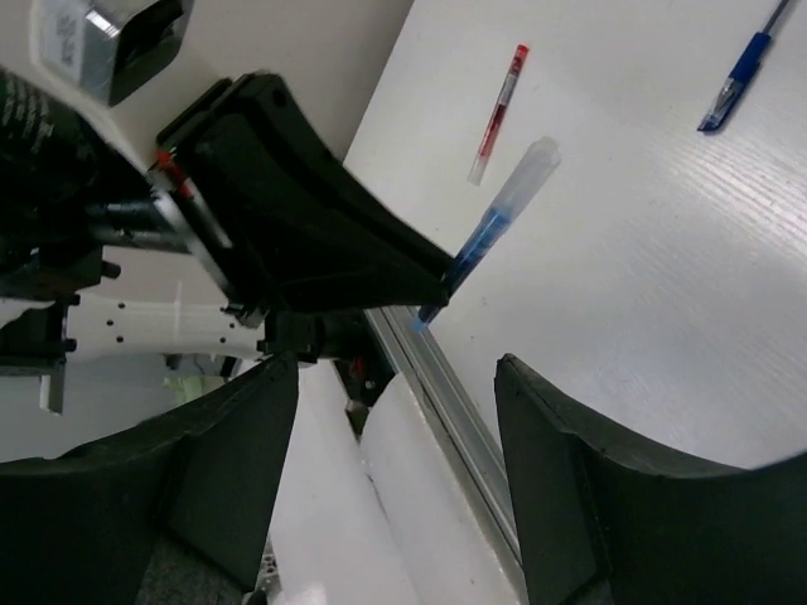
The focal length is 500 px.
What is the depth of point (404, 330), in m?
0.62
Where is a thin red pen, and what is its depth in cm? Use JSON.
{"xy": [501, 112], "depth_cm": 50.6}
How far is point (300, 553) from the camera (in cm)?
78.9
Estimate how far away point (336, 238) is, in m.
0.21
